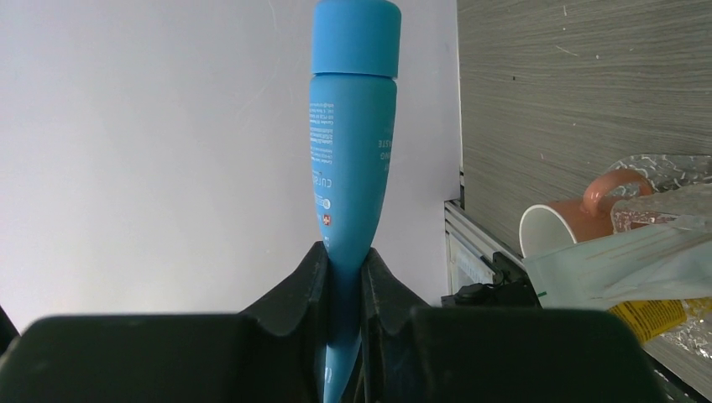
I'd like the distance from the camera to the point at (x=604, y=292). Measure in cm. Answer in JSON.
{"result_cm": 21}
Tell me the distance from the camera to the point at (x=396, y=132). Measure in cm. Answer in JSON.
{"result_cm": 73}
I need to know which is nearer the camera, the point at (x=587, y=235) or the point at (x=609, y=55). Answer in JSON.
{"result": "point at (x=587, y=235)"}
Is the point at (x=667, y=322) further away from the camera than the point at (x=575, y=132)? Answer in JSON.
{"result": false}
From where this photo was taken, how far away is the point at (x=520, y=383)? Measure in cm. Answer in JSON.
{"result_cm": 3}
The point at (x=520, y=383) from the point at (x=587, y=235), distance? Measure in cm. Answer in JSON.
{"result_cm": 31}
